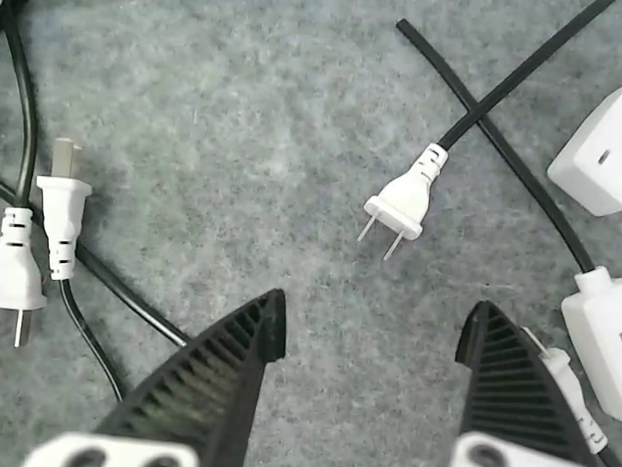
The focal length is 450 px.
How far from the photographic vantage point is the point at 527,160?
188 mm

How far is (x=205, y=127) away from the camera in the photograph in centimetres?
18.9

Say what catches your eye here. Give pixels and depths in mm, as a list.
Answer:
- loose two-prong plug (401, 204): 174 mm

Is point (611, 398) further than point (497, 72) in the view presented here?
No

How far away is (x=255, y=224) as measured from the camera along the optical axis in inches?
7.28

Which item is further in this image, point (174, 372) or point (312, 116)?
point (312, 116)

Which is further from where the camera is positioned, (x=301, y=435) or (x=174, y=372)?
(x=301, y=435)

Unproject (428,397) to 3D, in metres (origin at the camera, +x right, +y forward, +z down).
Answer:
(0.047, 0.178, 0.065)

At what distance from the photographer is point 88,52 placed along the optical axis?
194 millimetres

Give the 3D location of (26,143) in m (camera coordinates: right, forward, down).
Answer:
(-0.116, 0.186, -0.037)

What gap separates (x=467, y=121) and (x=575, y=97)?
5.1 cm

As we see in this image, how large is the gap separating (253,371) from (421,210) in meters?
0.099

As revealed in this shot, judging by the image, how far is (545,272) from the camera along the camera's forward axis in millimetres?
183

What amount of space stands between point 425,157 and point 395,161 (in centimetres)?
1.3

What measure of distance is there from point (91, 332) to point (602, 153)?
0.683 feet

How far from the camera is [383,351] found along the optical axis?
0.180 metres

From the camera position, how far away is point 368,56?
0.634 feet

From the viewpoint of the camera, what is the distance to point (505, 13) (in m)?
0.195
